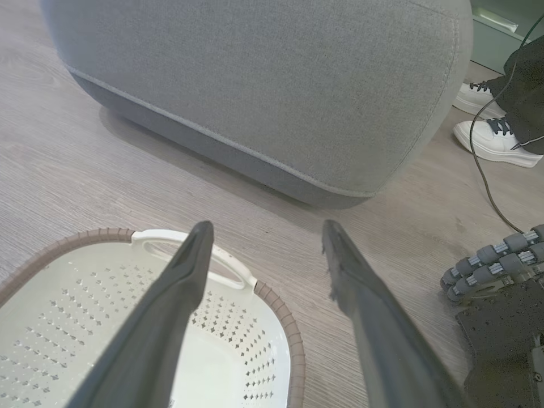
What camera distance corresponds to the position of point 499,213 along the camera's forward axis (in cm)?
61.3

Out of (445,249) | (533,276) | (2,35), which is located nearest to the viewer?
(533,276)

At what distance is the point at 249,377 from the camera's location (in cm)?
29.0

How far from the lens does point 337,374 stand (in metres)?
0.342

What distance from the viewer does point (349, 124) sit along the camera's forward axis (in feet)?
0.973

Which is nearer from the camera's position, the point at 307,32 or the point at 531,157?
the point at 307,32

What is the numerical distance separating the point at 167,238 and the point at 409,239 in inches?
17.27

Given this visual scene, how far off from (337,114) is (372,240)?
0.267 m

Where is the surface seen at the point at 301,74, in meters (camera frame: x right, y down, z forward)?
(0.029, -0.133, 0.279)

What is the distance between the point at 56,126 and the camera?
494 millimetres

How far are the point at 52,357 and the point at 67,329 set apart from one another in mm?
25

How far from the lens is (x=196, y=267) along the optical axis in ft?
0.286

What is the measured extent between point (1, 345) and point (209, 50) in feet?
1.049

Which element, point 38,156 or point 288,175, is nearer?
point 288,175

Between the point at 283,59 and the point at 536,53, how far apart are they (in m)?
0.847

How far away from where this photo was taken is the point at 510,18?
1.197 metres

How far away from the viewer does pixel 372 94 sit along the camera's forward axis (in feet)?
0.886

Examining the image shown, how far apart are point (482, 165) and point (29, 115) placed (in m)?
1.041

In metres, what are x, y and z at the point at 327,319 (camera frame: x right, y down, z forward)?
(0.075, 0.157, 0.381)

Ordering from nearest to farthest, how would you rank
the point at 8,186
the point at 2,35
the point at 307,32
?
the point at 307,32 → the point at 8,186 → the point at 2,35

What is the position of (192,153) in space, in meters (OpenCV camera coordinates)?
(-0.148, -0.094, 0.516)

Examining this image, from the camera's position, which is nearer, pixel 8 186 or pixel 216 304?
pixel 216 304

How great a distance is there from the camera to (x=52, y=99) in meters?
0.533
